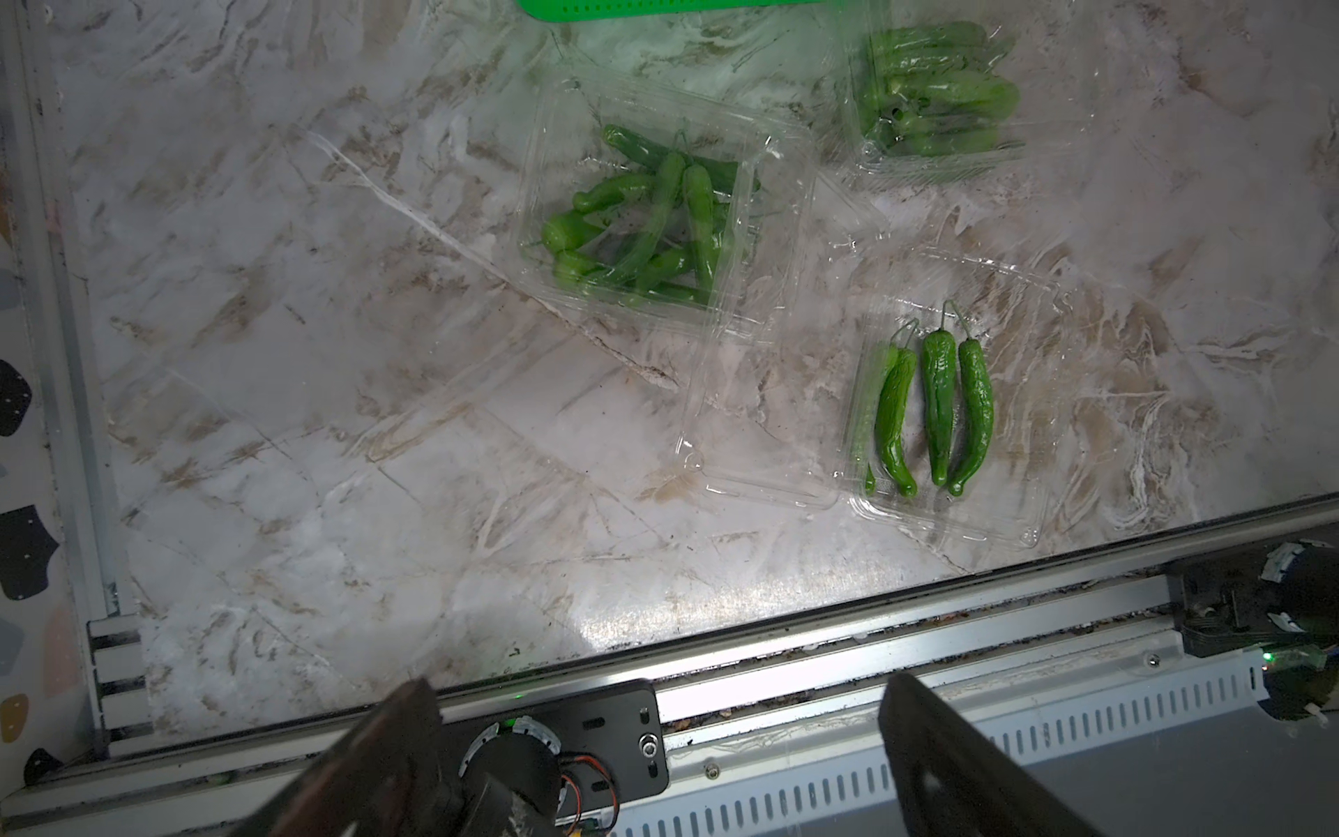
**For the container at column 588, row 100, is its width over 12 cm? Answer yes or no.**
Yes.

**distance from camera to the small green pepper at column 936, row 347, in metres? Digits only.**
0.337

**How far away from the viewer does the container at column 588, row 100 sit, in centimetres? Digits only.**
33.4

